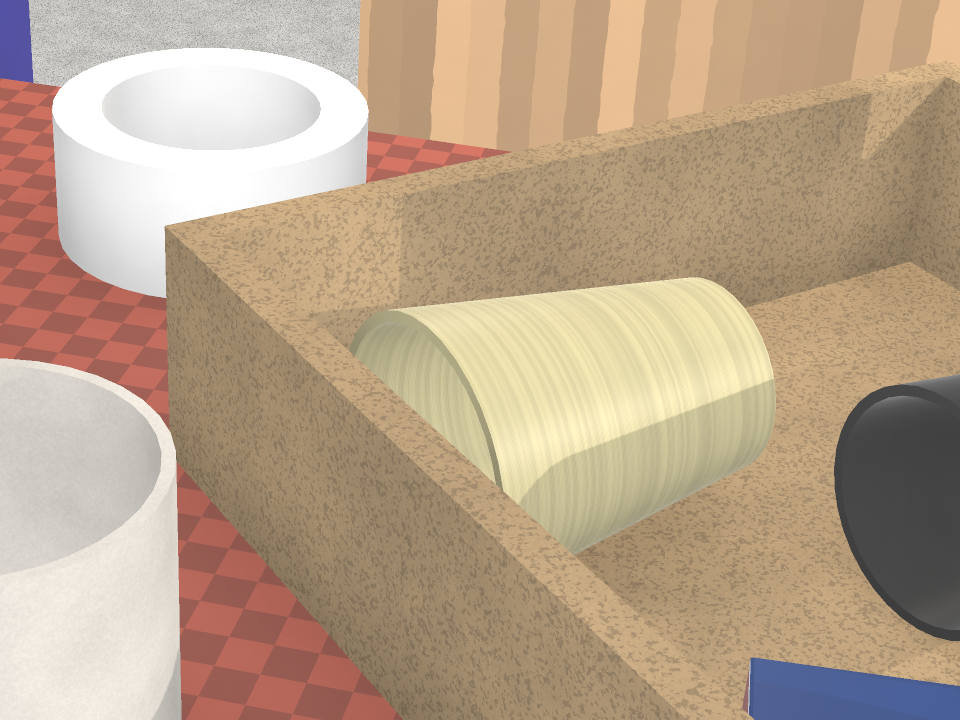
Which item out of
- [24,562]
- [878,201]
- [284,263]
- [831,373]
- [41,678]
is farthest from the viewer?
[878,201]

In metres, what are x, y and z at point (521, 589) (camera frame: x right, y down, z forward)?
(0.009, 0.049, 0.406)

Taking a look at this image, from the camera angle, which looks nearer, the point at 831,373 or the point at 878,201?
the point at 831,373

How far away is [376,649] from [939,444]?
17.1 centimetres

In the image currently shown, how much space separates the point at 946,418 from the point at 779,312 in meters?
0.136

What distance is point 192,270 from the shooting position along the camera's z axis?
518 mm

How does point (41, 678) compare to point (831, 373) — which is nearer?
point (41, 678)

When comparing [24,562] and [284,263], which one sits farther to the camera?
[284,263]

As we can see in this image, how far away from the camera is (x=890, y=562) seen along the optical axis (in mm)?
523

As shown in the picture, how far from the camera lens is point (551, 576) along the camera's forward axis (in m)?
0.400

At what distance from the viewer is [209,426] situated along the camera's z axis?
0.534m

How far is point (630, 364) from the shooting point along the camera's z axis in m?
0.489

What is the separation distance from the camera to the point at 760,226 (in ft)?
2.117

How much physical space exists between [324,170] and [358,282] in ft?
0.312

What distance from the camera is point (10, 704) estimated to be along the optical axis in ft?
1.217

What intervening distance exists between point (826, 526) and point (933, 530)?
32 mm

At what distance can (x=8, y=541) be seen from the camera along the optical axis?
44.8cm

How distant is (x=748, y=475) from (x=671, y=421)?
84mm

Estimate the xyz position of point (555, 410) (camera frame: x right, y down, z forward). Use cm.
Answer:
(1.9, 1.2, 47.1)

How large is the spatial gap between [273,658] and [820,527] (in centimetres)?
16.4

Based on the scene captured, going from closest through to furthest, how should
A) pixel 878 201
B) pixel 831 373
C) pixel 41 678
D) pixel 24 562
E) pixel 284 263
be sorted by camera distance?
pixel 41 678 → pixel 24 562 → pixel 284 263 → pixel 831 373 → pixel 878 201

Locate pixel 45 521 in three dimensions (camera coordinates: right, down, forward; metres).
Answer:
(-0.101, 0.037, 0.444)

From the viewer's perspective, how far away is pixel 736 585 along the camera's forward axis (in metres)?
0.522
